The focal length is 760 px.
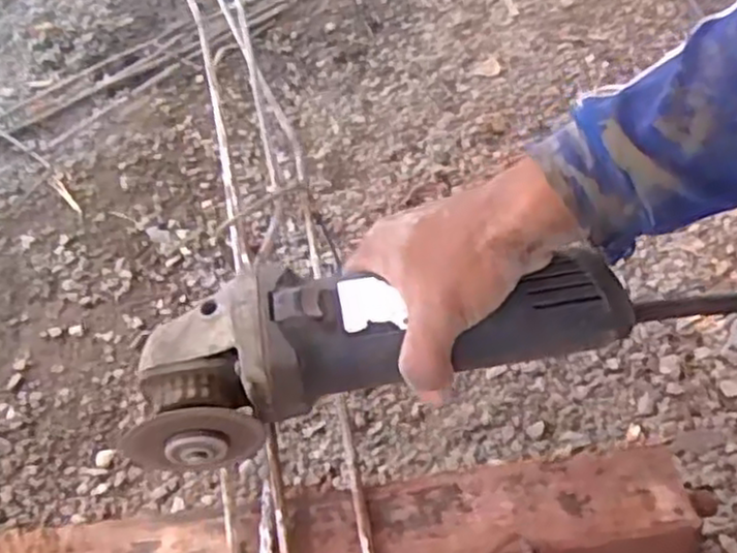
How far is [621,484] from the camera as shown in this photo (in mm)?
413

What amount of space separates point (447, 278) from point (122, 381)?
13.22 inches

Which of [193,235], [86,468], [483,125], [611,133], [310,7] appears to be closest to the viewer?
[611,133]

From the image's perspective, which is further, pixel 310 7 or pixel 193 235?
pixel 310 7

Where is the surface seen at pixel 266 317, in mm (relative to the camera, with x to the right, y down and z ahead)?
(-52, 21, 390)

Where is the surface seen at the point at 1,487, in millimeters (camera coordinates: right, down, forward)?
(-260, 149, 553)

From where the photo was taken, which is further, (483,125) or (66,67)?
(66,67)

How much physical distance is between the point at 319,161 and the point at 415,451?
1.080 feet

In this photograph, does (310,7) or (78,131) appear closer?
(78,131)

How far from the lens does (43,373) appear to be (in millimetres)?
620

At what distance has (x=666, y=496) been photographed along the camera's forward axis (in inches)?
16.03

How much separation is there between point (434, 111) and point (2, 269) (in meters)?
0.450

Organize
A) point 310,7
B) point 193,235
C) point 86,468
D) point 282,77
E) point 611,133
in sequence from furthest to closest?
1. point 310,7
2. point 282,77
3. point 193,235
4. point 86,468
5. point 611,133

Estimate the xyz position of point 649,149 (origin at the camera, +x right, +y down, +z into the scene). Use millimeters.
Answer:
(129, -59, 347)

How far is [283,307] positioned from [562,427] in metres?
0.258

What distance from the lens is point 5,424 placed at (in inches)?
23.18

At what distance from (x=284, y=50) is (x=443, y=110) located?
224mm

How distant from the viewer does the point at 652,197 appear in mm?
359

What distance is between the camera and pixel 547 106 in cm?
78.6

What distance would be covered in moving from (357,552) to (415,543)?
30 mm

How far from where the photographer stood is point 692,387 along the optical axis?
0.558 m

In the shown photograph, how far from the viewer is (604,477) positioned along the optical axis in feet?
1.368

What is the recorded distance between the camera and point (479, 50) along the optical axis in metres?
0.866
